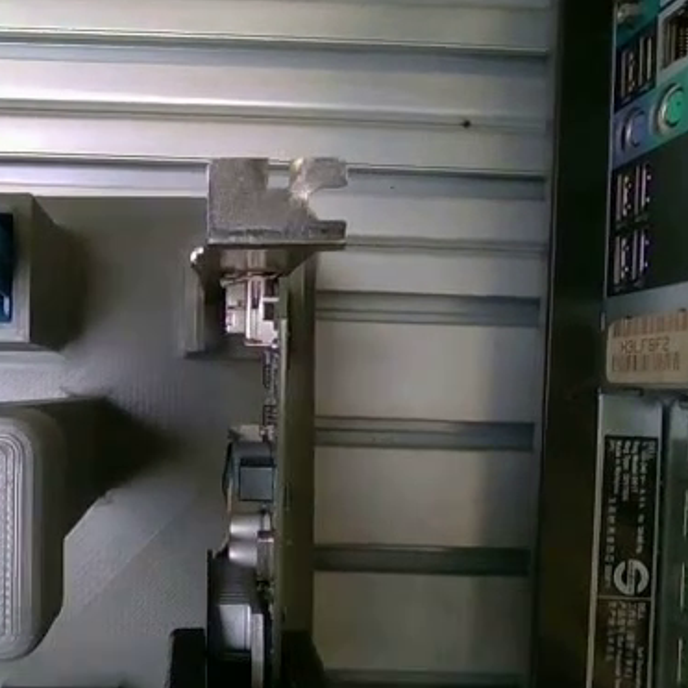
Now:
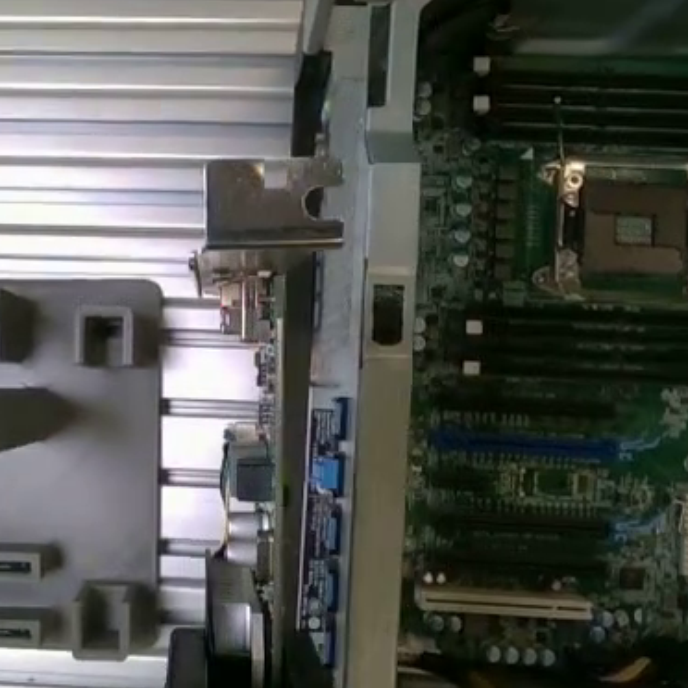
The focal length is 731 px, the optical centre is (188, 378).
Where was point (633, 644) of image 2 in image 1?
out of view
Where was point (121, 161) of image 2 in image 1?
out of view
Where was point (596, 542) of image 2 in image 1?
out of view
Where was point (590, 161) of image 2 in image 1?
out of view
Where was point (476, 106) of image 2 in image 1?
out of view
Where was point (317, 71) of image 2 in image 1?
out of view
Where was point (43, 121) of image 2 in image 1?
out of view
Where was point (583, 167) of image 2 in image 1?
out of view
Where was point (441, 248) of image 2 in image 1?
out of view
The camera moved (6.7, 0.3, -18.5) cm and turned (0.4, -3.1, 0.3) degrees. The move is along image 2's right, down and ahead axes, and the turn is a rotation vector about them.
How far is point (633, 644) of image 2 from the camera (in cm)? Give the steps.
In image 1: out of view, so can't triangulate
Depth by eye ≈ 36.9 cm
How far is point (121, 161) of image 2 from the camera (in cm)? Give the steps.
In image 1: out of view, so can't triangulate
Depth by eye ≈ 40.9 cm
